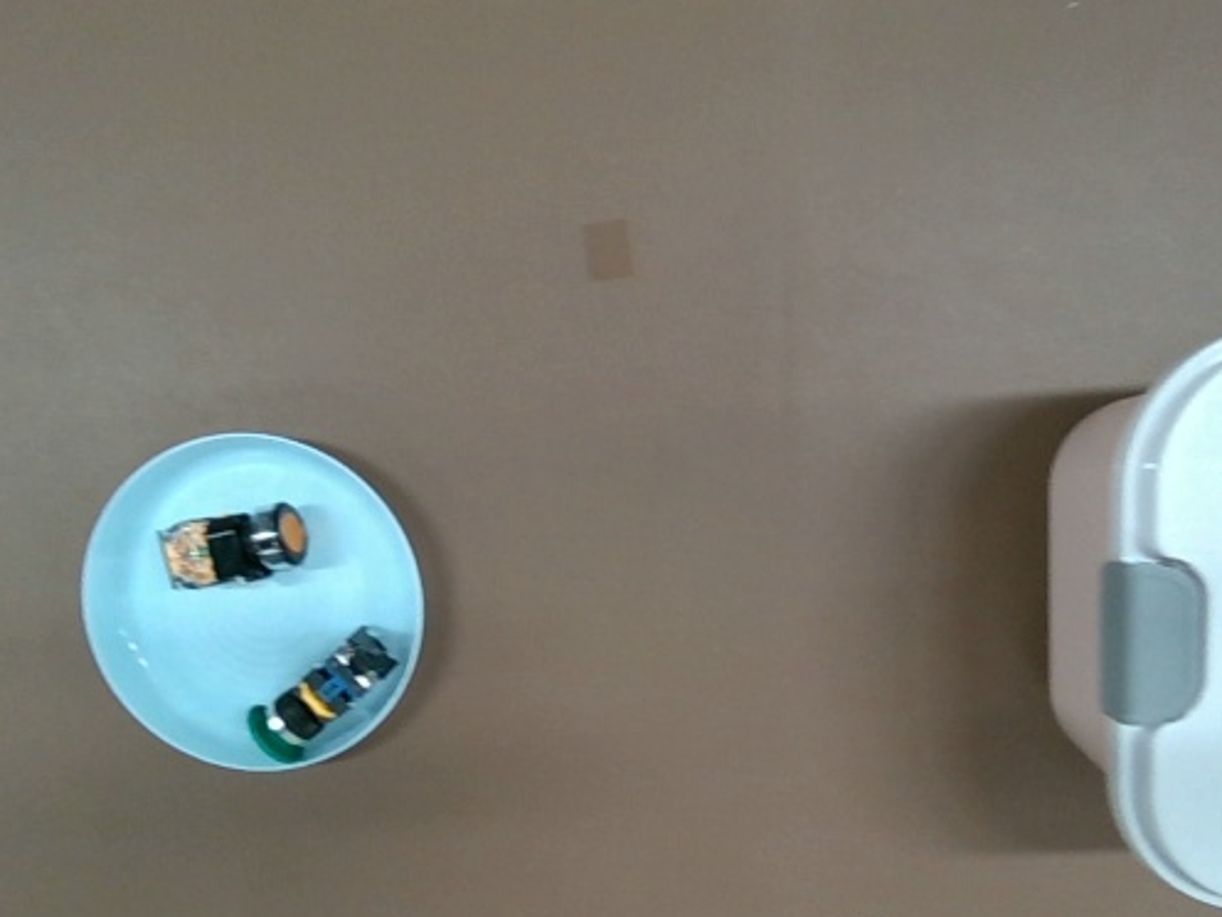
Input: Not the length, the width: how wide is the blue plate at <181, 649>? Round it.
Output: about 19 centimeters
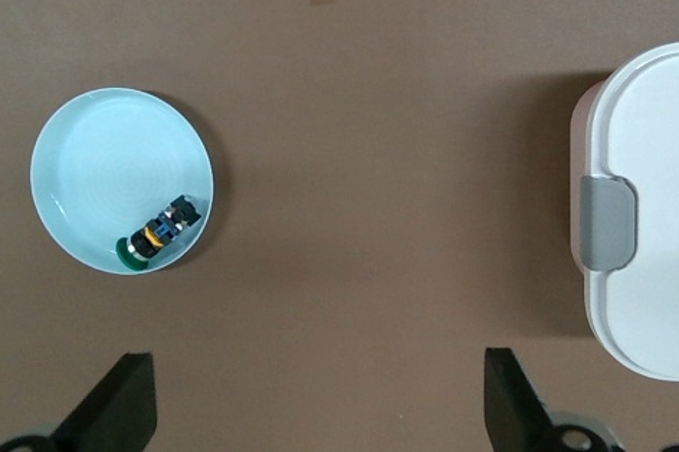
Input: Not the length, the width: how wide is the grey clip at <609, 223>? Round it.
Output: about 4 centimeters
